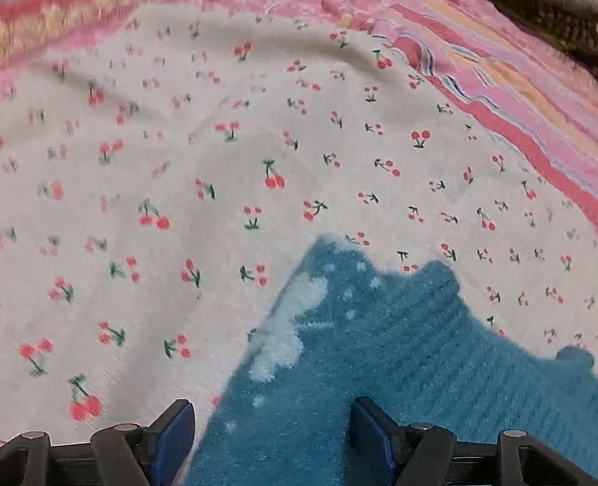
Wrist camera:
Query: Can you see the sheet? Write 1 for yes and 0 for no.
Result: 1
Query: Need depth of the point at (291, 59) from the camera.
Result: Roughly 0.305 m
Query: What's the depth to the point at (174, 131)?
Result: Roughly 0.249 m
